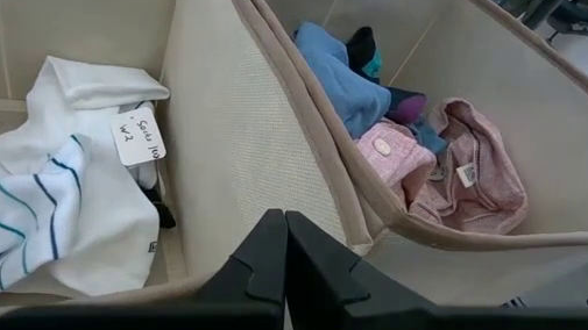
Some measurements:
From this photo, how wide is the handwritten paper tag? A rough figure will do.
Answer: Close to 4 cm.
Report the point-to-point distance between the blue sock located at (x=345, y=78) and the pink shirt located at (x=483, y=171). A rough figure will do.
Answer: About 17 cm apart.
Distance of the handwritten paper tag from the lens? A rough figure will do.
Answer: I'd estimate 32 cm.
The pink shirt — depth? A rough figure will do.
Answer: 36 cm from the camera.
